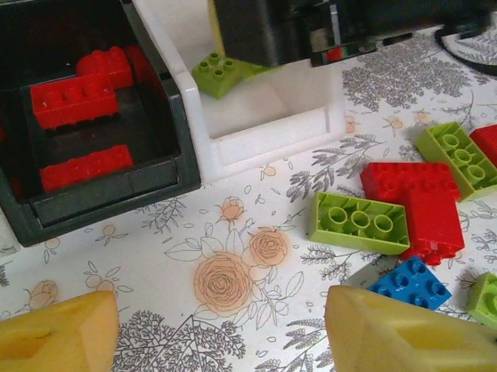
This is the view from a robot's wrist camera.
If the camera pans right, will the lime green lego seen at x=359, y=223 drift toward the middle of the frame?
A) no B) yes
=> B) yes
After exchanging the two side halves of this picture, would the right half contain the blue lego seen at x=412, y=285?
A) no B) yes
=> A) no
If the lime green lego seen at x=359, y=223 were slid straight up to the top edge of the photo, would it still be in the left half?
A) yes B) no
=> B) no
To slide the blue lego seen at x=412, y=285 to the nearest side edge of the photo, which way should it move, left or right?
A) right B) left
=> A) right
